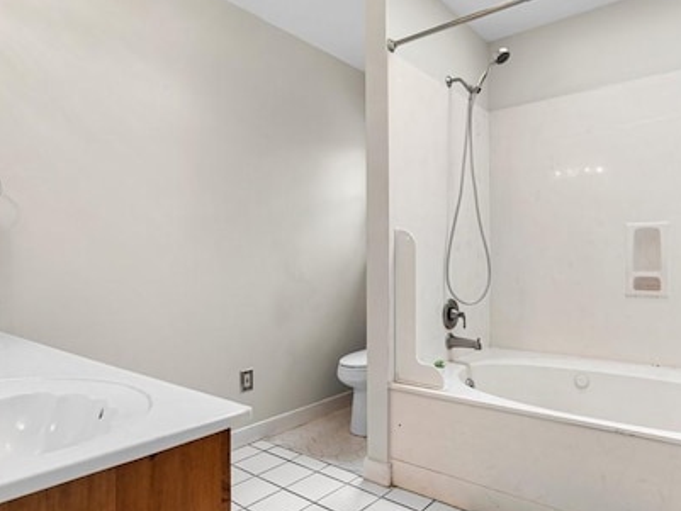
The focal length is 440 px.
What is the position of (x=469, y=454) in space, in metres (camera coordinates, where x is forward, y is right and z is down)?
(1.69, 0.52, 0.78)

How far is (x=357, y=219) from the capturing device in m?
3.18

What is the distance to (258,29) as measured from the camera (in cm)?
259

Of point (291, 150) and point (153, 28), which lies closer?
point (153, 28)

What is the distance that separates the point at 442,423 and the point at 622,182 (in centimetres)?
152

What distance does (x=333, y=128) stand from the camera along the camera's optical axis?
300 cm

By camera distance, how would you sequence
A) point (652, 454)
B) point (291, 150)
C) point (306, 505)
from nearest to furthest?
point (652, 454), point (306, 505), point (291, 150)

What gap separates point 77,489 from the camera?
0.66 m

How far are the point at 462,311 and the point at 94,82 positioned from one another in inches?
80.3

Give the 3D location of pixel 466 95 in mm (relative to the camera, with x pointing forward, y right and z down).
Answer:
(2431, 731, -912)

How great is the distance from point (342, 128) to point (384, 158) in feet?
3.98

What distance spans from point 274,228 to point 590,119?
1868 mm

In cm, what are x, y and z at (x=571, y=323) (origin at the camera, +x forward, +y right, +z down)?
(227, 128, 37)

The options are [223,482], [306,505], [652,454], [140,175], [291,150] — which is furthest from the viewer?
[291,150]

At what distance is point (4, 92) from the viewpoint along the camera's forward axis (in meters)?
1.82

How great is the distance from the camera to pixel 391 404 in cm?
196

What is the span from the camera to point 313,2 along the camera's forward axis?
2.42m

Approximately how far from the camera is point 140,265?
2.15 m

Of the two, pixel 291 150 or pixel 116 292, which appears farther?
pixel 291 150

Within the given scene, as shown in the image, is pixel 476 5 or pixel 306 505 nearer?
pixel 306 505

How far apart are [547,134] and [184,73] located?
1946mm

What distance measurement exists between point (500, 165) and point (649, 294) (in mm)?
1098

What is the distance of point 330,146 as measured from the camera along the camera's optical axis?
9.80ft
